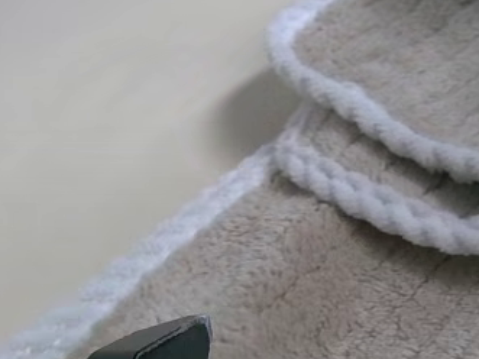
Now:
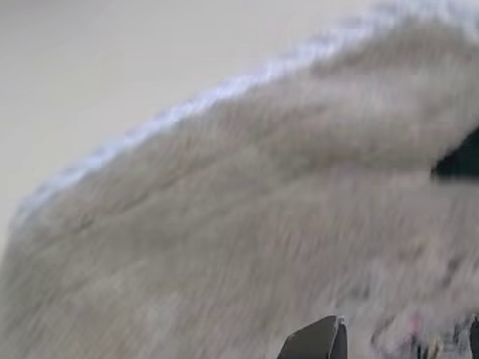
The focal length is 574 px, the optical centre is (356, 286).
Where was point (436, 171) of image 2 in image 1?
moved
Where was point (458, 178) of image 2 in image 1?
moved
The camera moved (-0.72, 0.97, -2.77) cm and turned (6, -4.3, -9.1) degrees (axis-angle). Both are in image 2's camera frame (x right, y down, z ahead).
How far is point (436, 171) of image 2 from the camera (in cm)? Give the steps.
In image 1: it moved, so can't triangulate
Estimated depth ≈ 14.8 cm
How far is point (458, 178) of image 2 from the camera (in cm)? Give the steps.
In image 1: it moved, so can't triangulate
Estimated depth ≈ 14.7 cm
